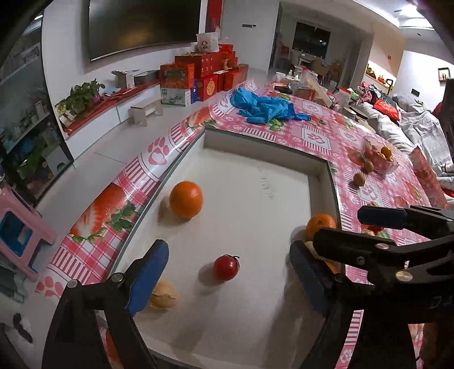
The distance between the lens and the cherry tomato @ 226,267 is 14.5 cm.
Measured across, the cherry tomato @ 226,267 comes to 2.5 cm.
